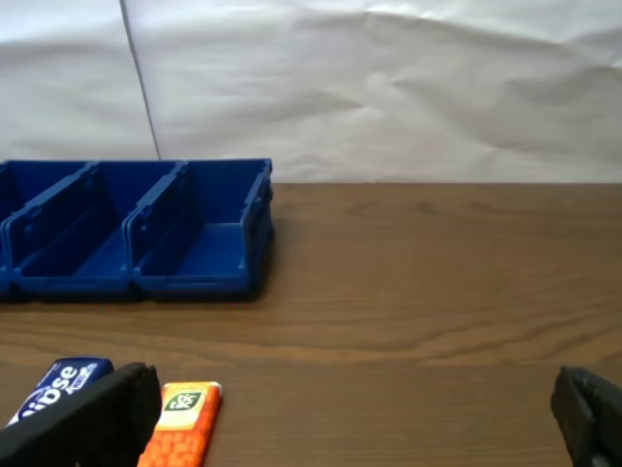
**Question:** Should the operator aim the camera further right or left to push the tray at (201, 278) out of the frame sooner?
**Answer:** right

**Question:** Relative to the tray at (201, 278), is steering to the left a move toward or away from it?
**Answer:** toward

